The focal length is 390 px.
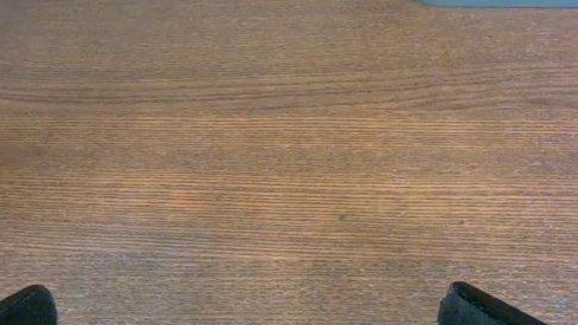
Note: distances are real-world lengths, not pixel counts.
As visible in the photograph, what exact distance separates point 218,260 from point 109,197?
7.7 centimetres

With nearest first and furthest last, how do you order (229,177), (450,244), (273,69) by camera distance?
(450,244) < (229,177) < (273,69)

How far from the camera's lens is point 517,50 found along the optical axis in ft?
0.928

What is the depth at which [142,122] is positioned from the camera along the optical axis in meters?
0.247

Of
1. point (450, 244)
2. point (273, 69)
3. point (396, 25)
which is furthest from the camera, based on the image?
point (396, 25)

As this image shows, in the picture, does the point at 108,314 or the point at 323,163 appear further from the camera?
the point at 323,163

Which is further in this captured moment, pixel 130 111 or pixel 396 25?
pixel 396 25

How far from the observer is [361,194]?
21.9 centimetres

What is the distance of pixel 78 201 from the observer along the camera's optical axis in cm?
21.4

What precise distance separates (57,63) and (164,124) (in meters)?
0.113

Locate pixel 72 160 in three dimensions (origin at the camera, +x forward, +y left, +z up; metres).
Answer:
(0.230, 0.135, 0.002)

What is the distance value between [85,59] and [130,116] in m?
0.074

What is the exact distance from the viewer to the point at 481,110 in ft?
0.827

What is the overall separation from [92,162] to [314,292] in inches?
6.05

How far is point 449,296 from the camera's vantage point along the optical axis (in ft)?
0.320

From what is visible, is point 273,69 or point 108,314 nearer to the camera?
point 108,314

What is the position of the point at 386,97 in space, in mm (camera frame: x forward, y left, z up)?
(258, -63, 43)

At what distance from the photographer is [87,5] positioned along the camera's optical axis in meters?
0.319

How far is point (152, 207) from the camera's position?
0.697 feet

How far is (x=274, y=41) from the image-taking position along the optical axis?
11.39 inches

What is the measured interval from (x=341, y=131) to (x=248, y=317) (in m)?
0.123

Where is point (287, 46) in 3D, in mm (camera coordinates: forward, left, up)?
(287, 2, 86)
